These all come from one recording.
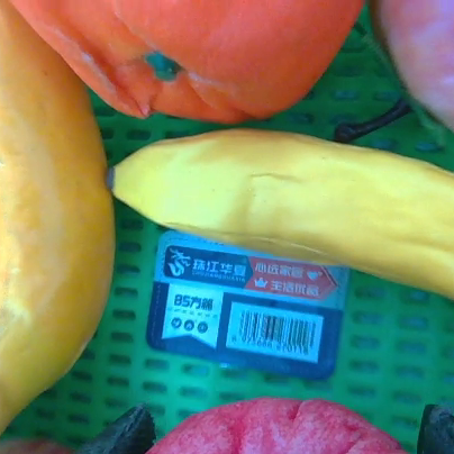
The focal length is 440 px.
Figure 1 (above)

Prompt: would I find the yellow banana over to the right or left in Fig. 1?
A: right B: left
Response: A

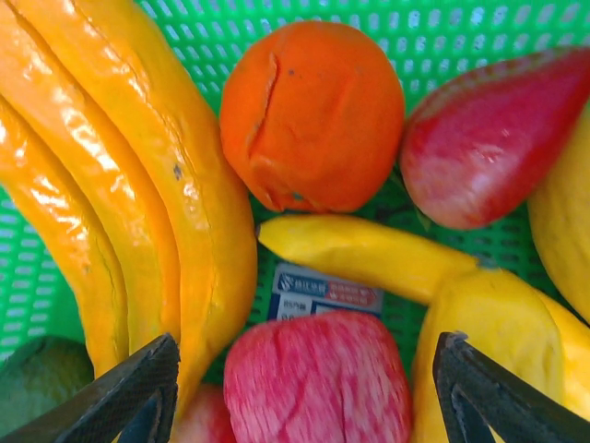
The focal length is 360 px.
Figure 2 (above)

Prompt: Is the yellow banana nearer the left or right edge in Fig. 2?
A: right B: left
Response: B

